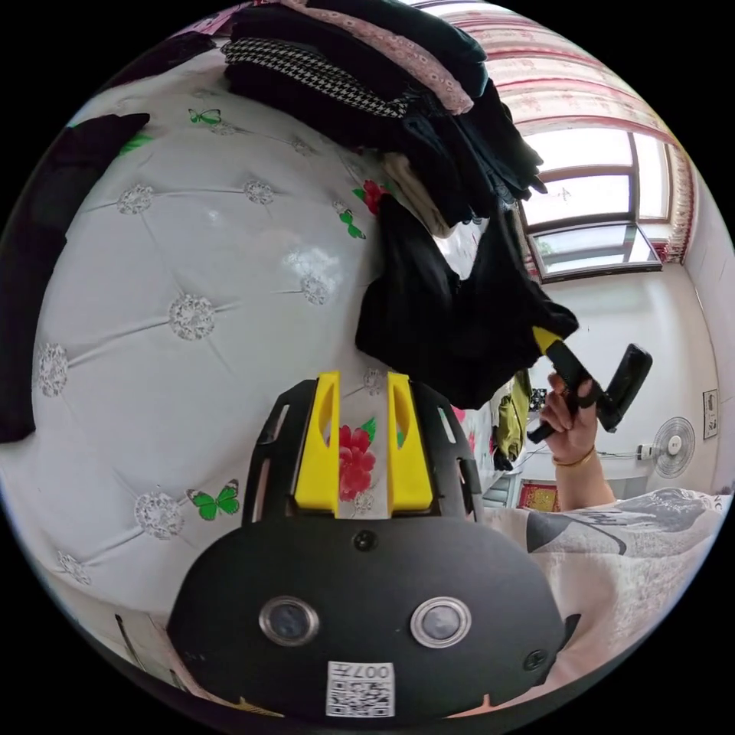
what's the real distance point (x=543, y=257) to point (x=438, y=220)
I need it in m.
2.395 m

How far from the camera would you say point (x=543, y=257) is? I need it in m.
1.775 m

What depth does the camera see point (x=309, y=284) at? I need it in m.
0.221 m

Between point (x=394, y=279) and point (x=527, y=232), how far is it? I need it in m.
2.762 m

